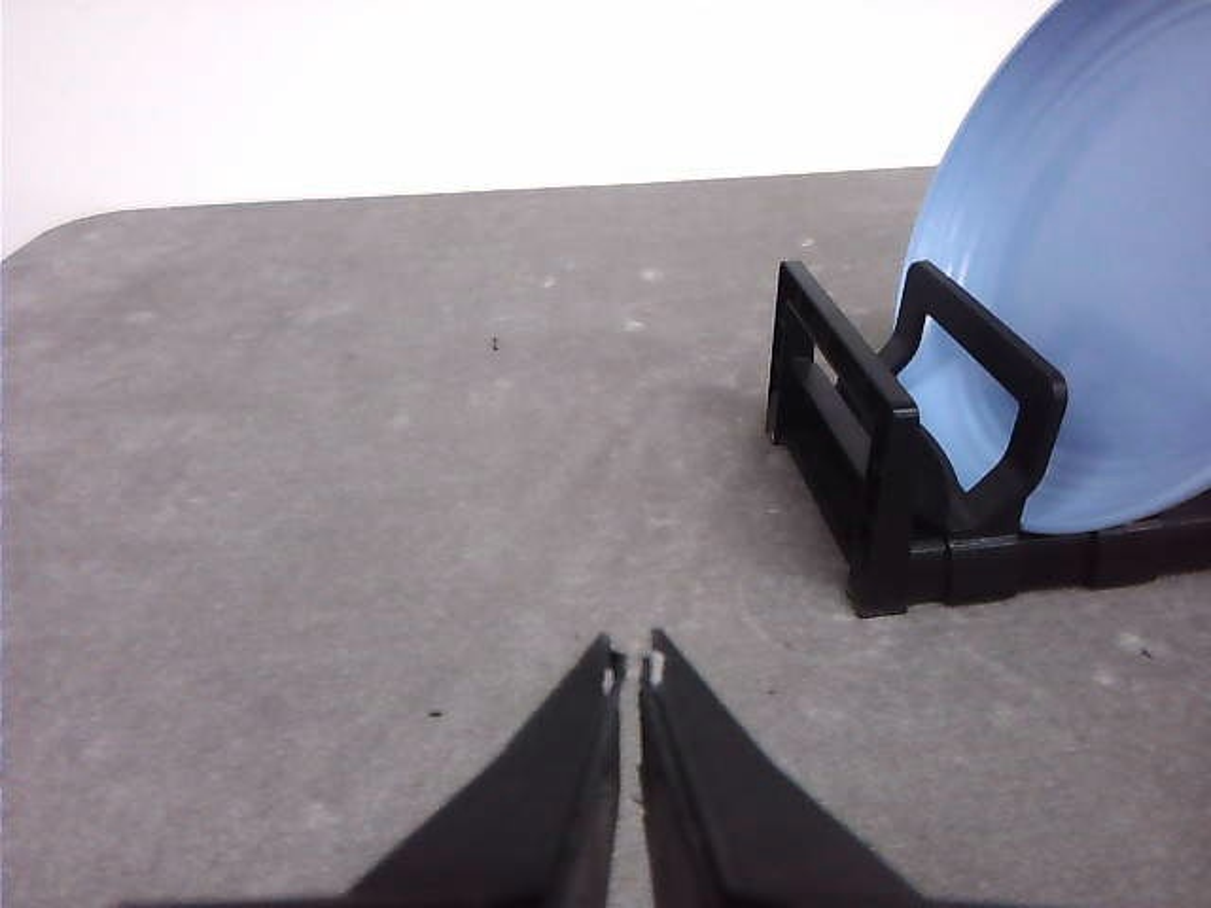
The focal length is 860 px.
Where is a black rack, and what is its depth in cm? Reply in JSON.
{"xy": [922, 540], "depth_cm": 28.4}
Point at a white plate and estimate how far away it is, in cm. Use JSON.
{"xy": [1066, 209], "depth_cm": 32.8}
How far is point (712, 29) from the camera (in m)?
0.647
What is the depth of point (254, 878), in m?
0.218
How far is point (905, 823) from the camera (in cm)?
22.4
